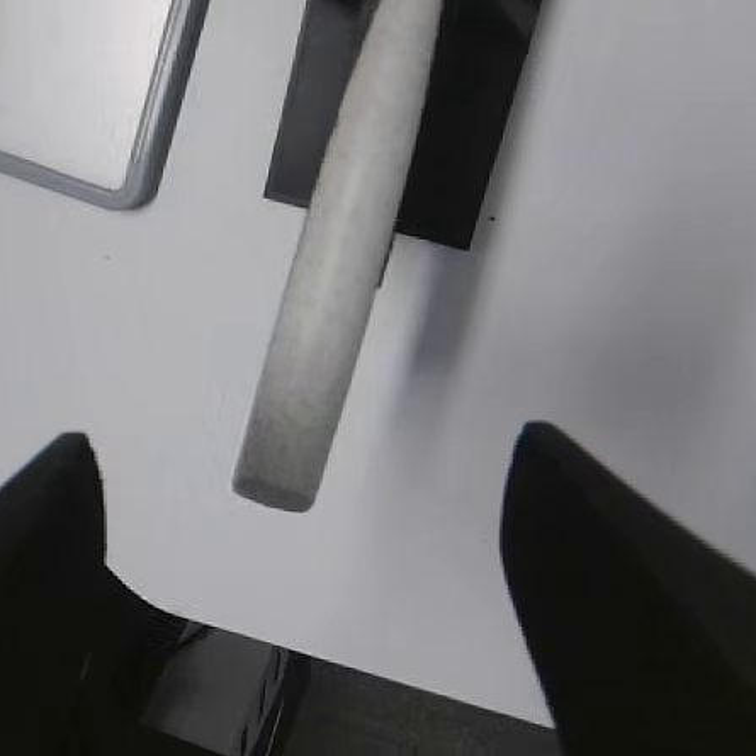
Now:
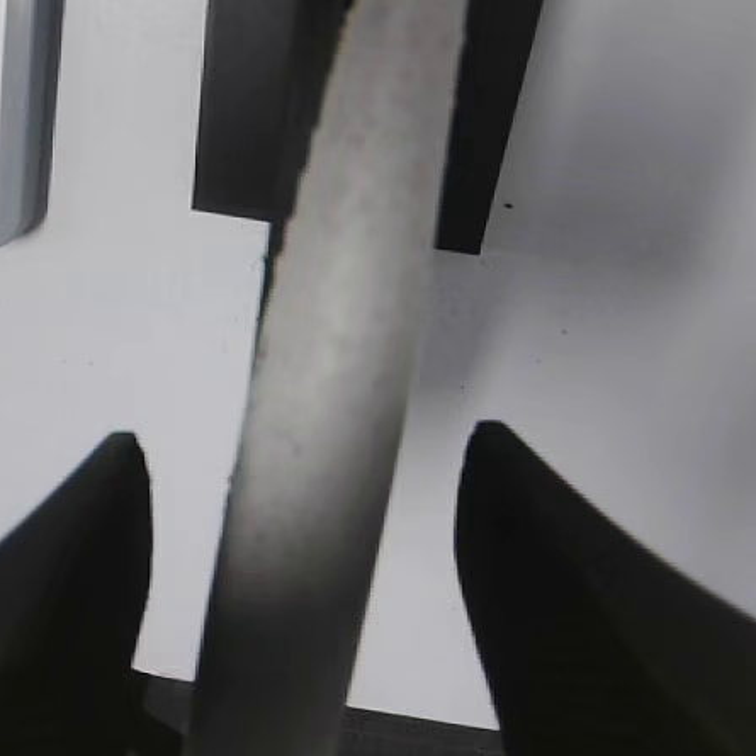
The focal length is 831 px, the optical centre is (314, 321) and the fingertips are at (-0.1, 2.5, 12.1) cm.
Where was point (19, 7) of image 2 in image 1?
[165, 55]
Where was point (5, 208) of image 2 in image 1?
[132, 181]
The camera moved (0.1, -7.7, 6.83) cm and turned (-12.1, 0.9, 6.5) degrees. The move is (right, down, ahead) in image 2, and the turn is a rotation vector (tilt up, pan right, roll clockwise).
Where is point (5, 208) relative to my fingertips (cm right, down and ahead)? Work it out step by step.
Same point in image 1: (132, 181)
Lens distortion: small
Without the rotation = (132, 181) rotated by (12.1, -0.9, -6.5) degrees = (81, 15)
Disparity in y = 15 − 208 = -193 px
Pixels from centre = 15 − 321 = -306 px
Depth = (focal length × move down − pixels from centre × move ahead) / disparity = (831 × (-7.7) − (-306) × 6.83) / (-193) = (-6398.7 − (-2089.98)) / (-193) = -4308.72 / (-193) = 22.3 cm
Right of the camera = (x − centre x) × depth / focal length = (5 − 314) × 22.3 / 831 = -8.3 cm
Down from the camera = (y − centre y) × depth / focal length = (208 − 321) × 22.3 / 831 = -3.0 cm
From the fingertips = (right, down, depth) − fingertips = (-8.3, -3.0, 22.3) − (-0.1, 2.5, 12.1) = (-8.2, -5.5, 10.2) cm
Is that point where the fingertips would close? no
